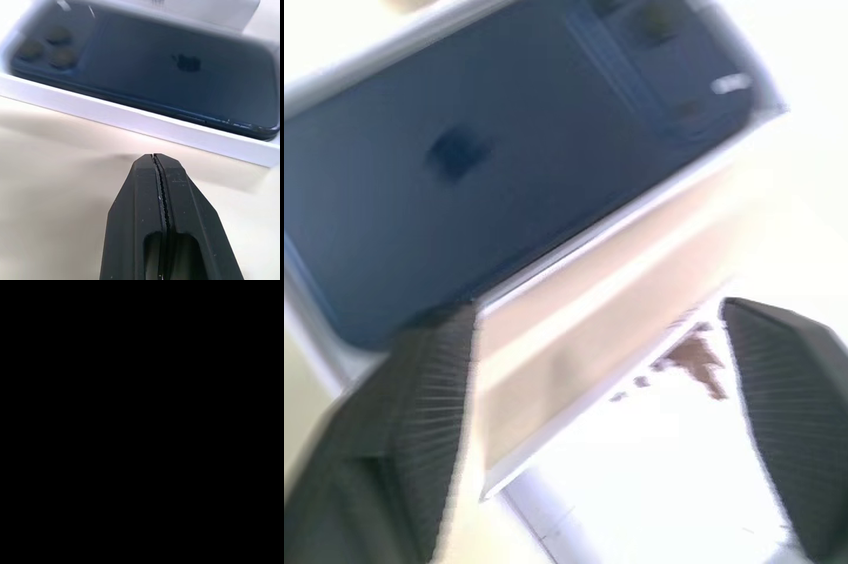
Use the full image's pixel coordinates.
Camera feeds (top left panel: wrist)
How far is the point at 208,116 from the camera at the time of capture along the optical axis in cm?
11.9

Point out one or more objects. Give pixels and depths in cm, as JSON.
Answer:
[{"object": "shallow white box", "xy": [138, 119], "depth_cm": 11.6}]

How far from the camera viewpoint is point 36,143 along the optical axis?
0.119 meters

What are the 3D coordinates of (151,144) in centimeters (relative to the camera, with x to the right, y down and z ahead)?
(0.6, 0.2, 11.9)

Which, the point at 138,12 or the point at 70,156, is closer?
the point at 70,156

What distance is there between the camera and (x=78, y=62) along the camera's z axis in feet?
0.412

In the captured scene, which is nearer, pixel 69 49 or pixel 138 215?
pixel 138 215

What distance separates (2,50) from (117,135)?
79 millimetres

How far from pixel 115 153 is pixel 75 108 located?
0.105 ft

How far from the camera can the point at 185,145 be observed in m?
0.122

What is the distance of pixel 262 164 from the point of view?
0.127 m

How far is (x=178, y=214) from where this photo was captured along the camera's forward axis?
0.199 feet

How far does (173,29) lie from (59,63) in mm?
76

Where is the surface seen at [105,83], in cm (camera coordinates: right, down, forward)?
(-1.9, -3.0, 12.2)

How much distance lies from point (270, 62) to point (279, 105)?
0.036 meters

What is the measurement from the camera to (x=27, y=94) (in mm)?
121

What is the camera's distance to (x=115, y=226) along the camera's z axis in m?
0.060

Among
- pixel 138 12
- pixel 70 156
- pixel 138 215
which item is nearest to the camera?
pixel 138 215
